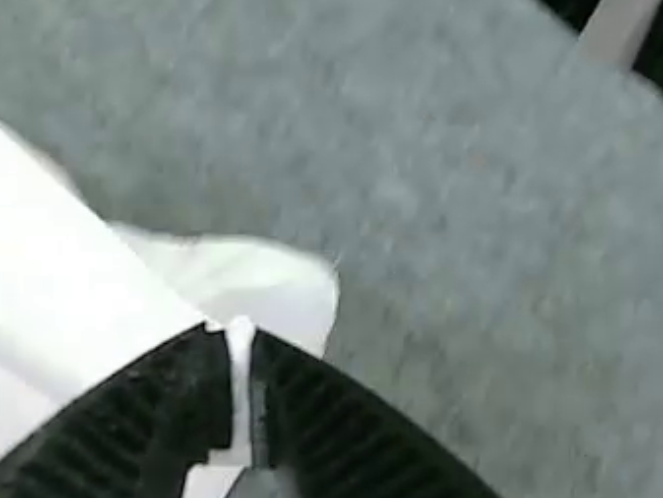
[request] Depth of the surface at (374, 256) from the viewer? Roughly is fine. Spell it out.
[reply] Three hundred nine millimetres.
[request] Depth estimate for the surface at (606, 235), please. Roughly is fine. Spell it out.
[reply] Three hundred forty-eight millimetres.
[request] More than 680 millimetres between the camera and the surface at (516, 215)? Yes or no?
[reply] No.
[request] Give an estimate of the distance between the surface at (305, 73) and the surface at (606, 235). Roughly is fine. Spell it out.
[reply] One hundred thirty-four millimetres.
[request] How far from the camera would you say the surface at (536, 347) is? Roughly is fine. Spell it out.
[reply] Three hundred thirty-two millimetres.
